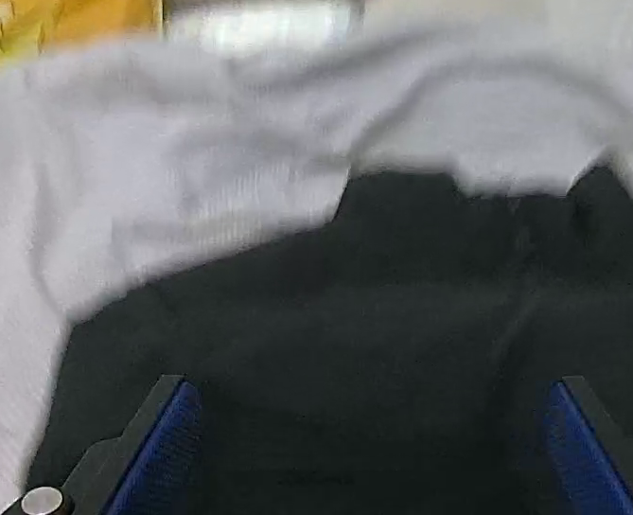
Question: What is the depth value of pixel (395, 116) in centimetres? A rough figure will do. Say it as you would aloud.
Answer: Fifty centimetres.

Question: What is the depth value of pixel (532, 35) in centimetres? A rough figure will do. Say it as you would aloud.
Answer: Fifty-three centimetres.

Question: What is the depth value of pixel (178, 257) in centimetres? A rough figure will do. Say it as you would aloud.
Answer: Forty-one centimetres.

Question: What is the depth value of pixel (331, 107) in centimetres? A rough figure will do. Say it as you would aloud.
Answer: Fifty centimetres.

Question: What is the depth value of pixel (38, 133) in centimetres? A rough figure will do. Say it as you would aloud.
Answer: Forty-eight centimetres.

Question: What is the depth value of pixel (137, 502) in centimetres? A rough figure will do. Say it as you would aloud.
Answer: Nine centimetres.

